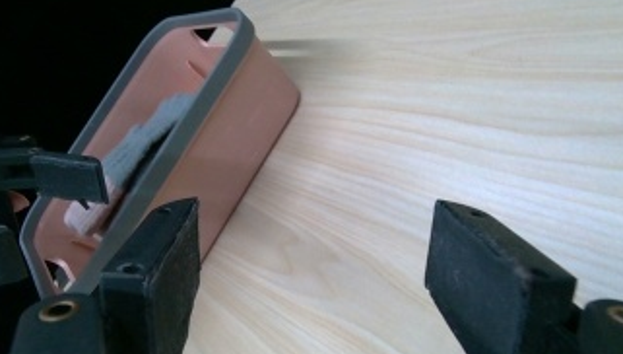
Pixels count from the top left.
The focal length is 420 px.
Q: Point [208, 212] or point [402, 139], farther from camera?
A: Point [208, 212]
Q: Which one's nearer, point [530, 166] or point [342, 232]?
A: Point [530, 166]
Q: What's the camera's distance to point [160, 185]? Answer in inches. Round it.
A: Around 12 inches
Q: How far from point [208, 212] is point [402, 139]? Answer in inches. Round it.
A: Around 6 inches
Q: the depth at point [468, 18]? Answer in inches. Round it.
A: Around 12 inches
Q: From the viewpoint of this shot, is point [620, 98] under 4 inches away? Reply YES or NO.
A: NO
